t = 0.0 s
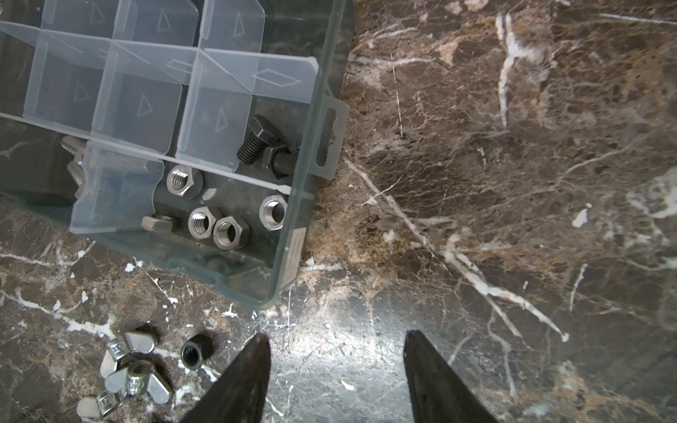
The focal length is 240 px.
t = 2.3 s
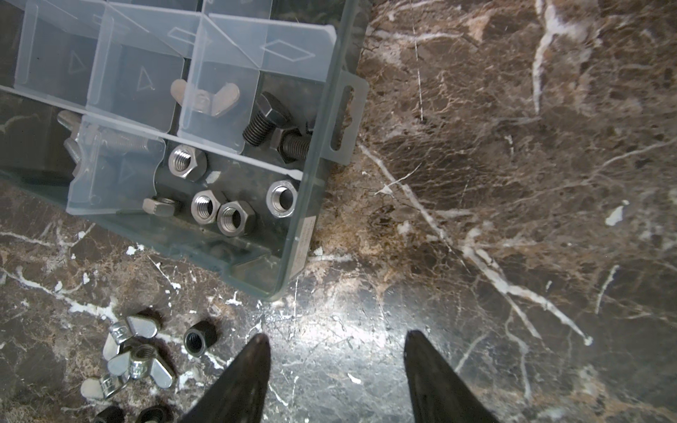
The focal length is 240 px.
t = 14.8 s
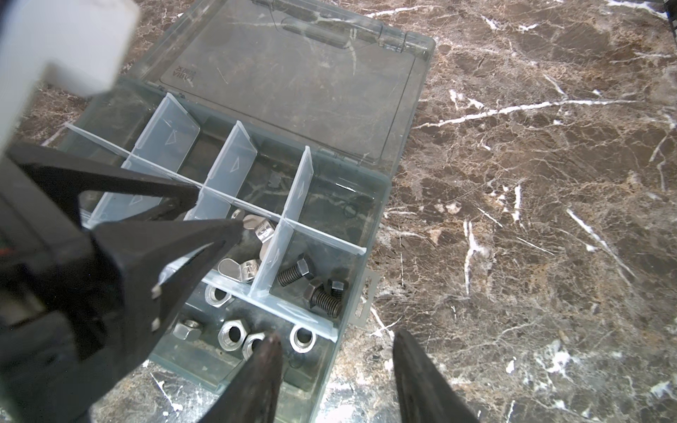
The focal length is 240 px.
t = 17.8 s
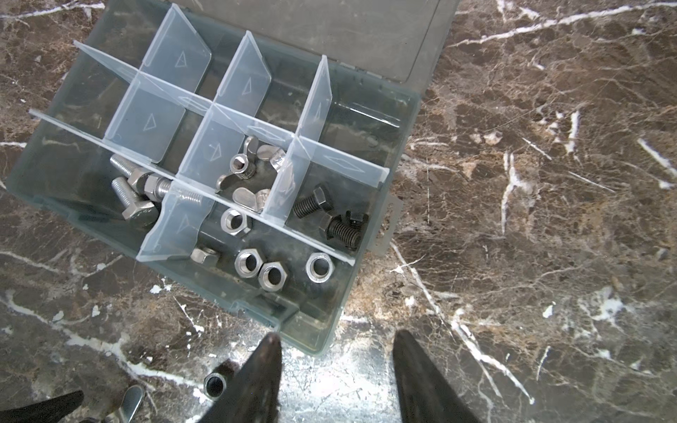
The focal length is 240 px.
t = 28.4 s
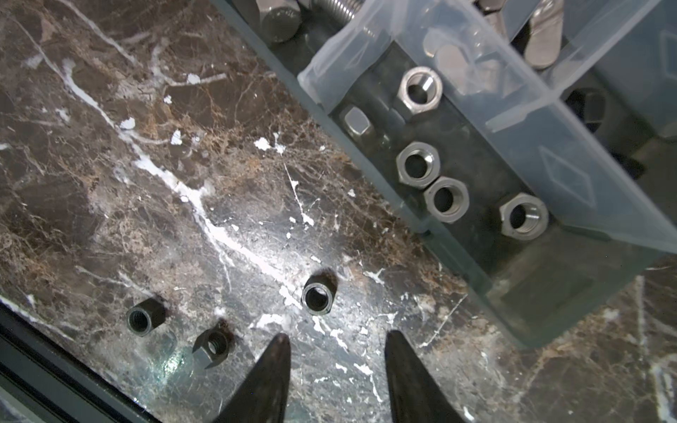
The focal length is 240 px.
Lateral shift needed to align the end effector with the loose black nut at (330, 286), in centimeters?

0.4 cm to the left.

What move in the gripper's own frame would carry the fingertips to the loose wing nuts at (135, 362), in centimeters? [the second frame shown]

16.3 cm to the left, 10.2 cm down and 5.9 cm forward.

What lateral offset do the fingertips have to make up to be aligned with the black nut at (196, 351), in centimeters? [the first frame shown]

11.7 cm to the left.

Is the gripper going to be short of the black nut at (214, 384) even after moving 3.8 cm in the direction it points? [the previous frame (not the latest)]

Yes.

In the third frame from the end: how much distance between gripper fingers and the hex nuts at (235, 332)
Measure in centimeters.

Approximately 16.8 cm.

